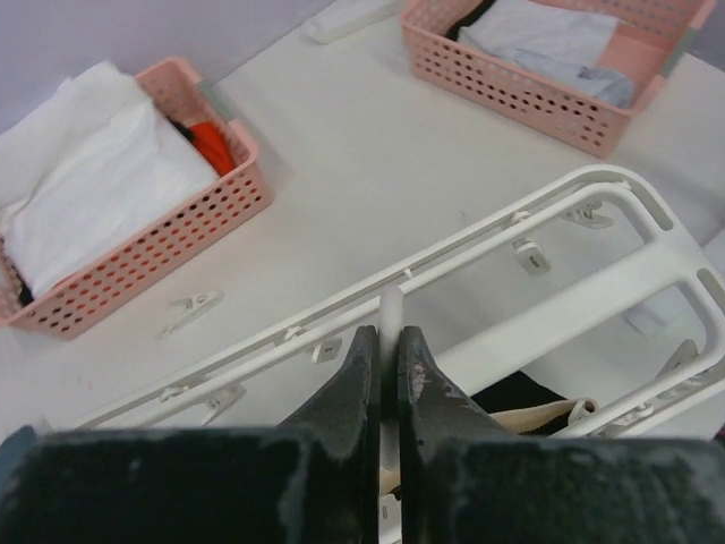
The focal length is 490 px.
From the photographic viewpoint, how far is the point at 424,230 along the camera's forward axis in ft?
1.732

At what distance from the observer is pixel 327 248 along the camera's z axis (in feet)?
1.766

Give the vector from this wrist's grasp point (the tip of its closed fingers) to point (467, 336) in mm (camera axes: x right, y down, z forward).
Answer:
(93, 43, 321)

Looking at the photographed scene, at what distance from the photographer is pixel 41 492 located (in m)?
0.033

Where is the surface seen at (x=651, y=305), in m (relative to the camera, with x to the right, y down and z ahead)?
(0.274, 0.032, 0.441)

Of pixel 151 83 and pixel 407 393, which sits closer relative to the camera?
pixel 407 393

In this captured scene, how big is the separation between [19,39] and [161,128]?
14.6 centimetres

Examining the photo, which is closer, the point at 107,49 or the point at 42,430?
the point at 42,430

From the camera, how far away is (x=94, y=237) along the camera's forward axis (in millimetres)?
506

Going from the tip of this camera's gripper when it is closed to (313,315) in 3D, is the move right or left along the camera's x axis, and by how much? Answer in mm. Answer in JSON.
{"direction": "left", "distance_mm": 34}

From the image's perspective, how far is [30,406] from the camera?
1.692 feet

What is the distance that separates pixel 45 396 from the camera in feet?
1.699

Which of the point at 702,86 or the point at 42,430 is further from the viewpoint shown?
the point at 702,86

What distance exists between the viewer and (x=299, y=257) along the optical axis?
1.767 ft

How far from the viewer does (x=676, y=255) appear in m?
0.243

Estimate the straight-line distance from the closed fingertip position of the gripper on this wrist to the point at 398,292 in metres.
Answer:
0.015

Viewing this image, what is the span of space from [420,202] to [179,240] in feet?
0.855

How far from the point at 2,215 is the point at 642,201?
2.010ft

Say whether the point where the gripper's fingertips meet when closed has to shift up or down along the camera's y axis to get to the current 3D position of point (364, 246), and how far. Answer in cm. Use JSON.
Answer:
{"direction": "up", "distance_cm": 4.7}

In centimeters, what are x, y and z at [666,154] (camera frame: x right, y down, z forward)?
(33.9, -13.1, 51.8)

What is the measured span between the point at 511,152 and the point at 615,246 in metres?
0.159

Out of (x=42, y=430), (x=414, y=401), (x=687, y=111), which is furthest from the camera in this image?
(x=687, y=111)

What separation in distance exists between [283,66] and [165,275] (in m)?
0.325

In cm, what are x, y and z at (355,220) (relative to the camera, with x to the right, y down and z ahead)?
(-0.7, -5.7, 54.8)

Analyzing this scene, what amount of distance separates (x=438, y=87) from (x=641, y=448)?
634 millimetres

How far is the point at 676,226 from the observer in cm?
24.7

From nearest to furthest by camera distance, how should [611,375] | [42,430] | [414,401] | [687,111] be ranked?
[414,401] → [611,375] → [42,430] → [687,111]
